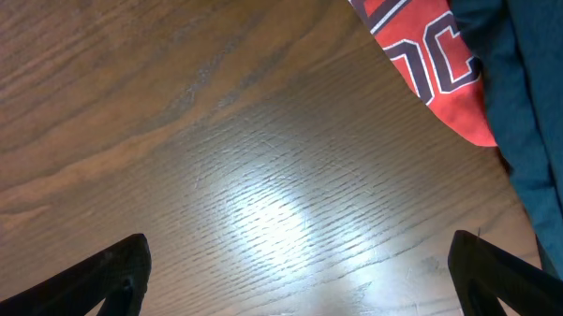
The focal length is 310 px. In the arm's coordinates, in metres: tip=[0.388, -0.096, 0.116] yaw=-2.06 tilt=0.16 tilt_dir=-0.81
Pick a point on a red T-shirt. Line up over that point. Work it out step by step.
Red T-shirt: at (400, 6)
Where the gripper would land: (289, 146)
Error right in the image ≈ 0.066 m
Error up in the image ≈ 0.091 m
Image right, in the arm's axes = (cos(yaw), sin(yaw)) = (cos(-2.06), sin(-2.06)) = (-0.470, -0.883)
Image up, in the arm's axes = (-sin(yaw), cos(yaw)) = (0.883, -0.470)
Move = error right × image right + error up × image up = 0.066 × (-0.470, -0.883) + 0.091 × (0.883, -0.470) = (0.049, -0.101) m
Goal = tip + move = (0.388, -0.096) + (0.049, -0.101) = (0.437, -0.197) m
Length of the move = √(0.049² + (-0.101)²) = 0.112 m
Lined up before moving (within 0.02 m)? 0.112 ≥ 0.02, so no
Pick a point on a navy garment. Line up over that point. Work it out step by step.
Navy garment: at (527, 20)
Where the gripper would land: (289, 146)
Error right in the image ≈ 0.124 m
Error up in the image ≈ 0.081 m
Image right, in the arm's axes = (cos(yaw), sin(yaw)) = (cos(-2.06), sin(-2.06)) = (-0.470, -0.883)
Image up, in the arm's axes = (-sin(yaw), cos(yaw)) = (0.883, -0.470)
Move = error right × image right + error up × image up = 0.124 × (-0.470, -0.883) + 0.081 × (0.883, -0.470) = (0.013, -0.148) m
Goal = tip + move = (0.388, -0.096) + (0.013, -0.148) = (0.401, -0.244) m
Length of the move = √(0.013² + (-0.148)²) = 0.149 m
Lined up before moving (within 0.02 m)? 0.149 ≥ 0.02, so no
